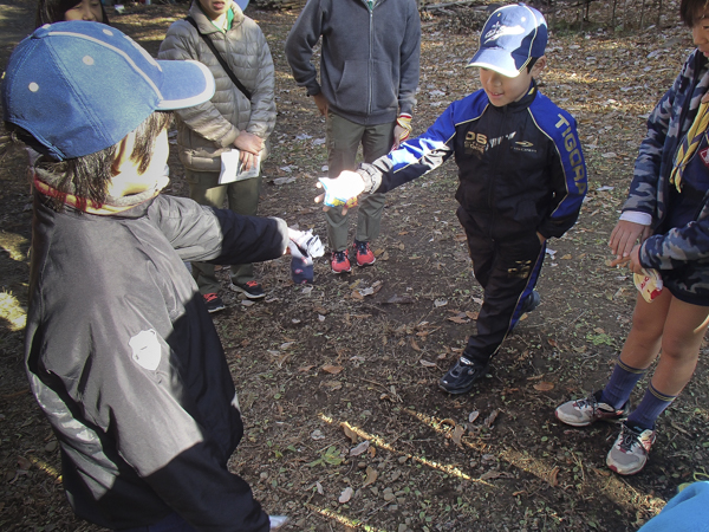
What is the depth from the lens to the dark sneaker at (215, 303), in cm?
448.2
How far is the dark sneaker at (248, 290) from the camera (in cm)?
469.5
